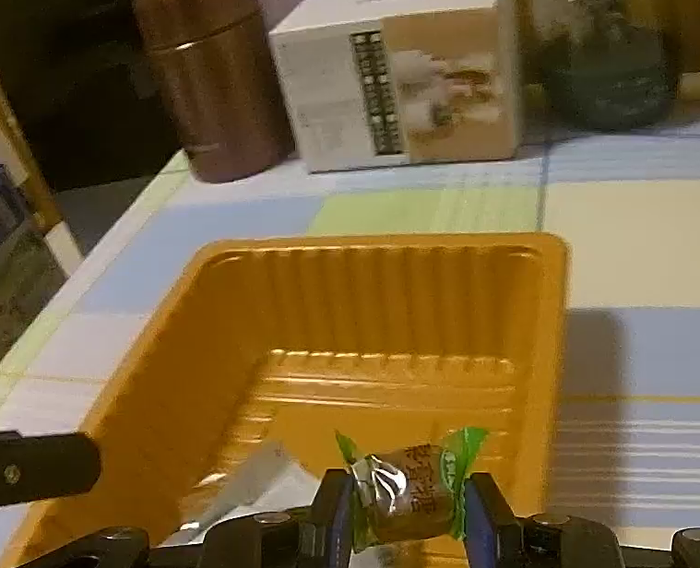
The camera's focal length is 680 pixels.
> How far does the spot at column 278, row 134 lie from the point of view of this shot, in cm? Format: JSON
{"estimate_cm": 64.0}
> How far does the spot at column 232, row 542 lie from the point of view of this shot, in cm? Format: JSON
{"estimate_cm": 8.9}
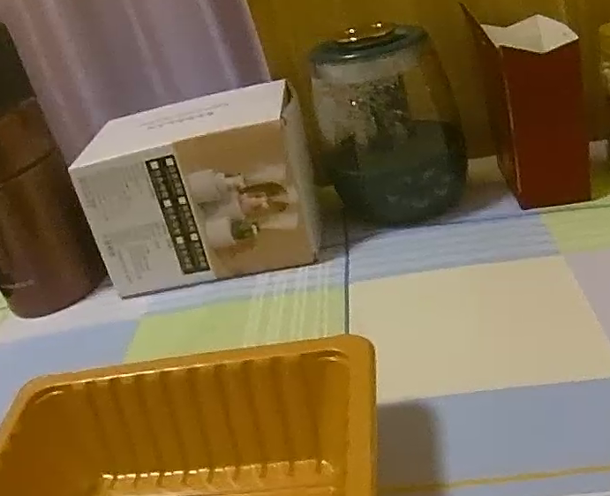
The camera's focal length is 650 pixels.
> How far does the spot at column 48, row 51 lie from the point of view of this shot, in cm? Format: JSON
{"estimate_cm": 148.9}
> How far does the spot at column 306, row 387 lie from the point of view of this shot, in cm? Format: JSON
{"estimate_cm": 35.1}
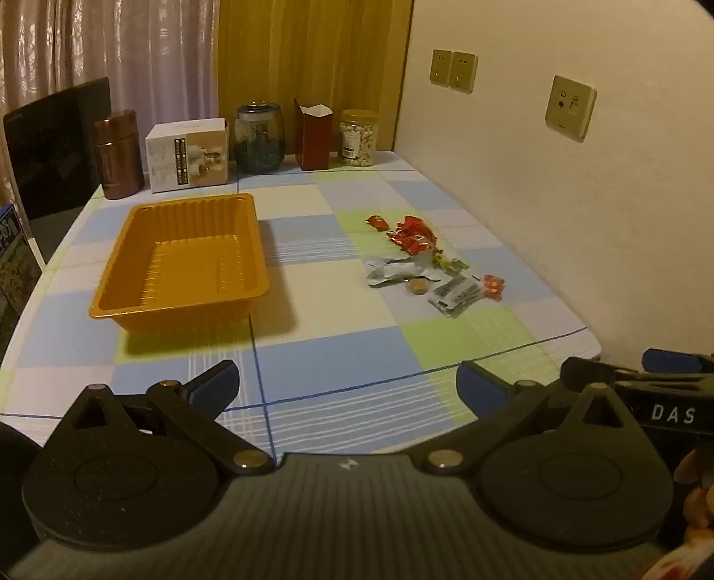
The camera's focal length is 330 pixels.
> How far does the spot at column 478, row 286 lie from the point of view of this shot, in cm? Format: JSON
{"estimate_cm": 45.2}
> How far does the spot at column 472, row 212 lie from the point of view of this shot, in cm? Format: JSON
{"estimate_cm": 67.7}
